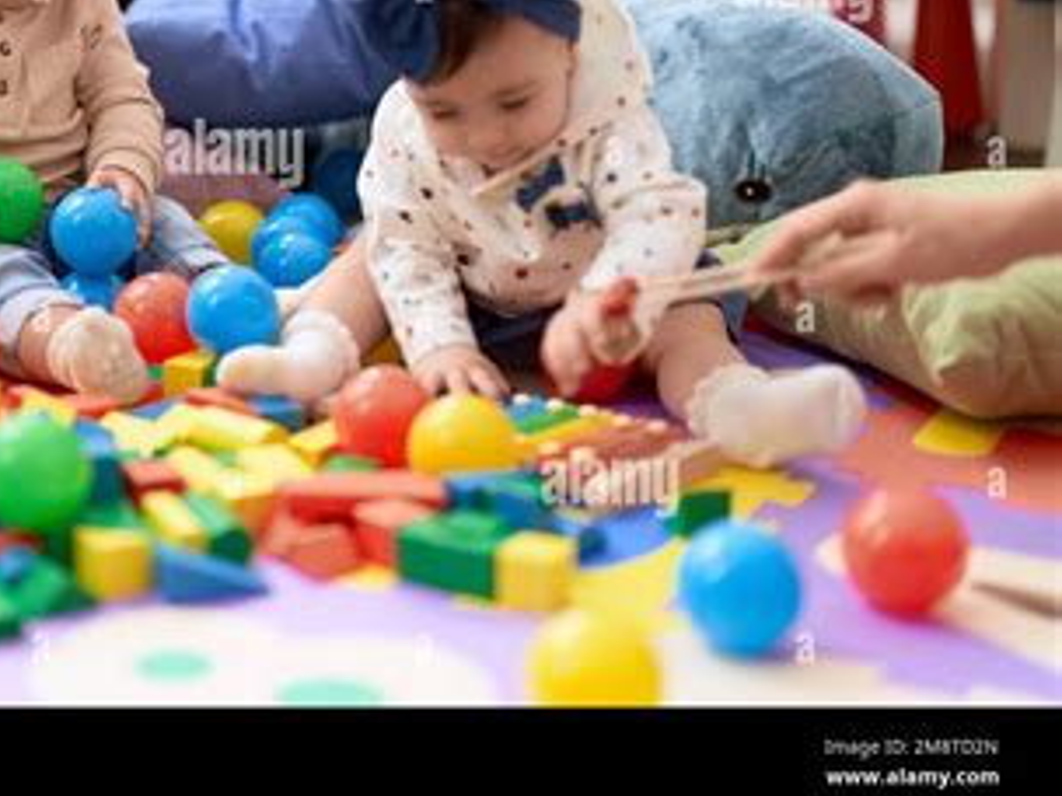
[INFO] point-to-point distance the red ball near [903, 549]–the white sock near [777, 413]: 0.21 m
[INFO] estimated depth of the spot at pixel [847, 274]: 1.68 m
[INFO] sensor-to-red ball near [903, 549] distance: 1.64 m
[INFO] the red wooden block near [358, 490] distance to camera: 1.76 m
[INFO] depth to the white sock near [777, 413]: 1.84 m
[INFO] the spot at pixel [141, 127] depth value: 2.31 m
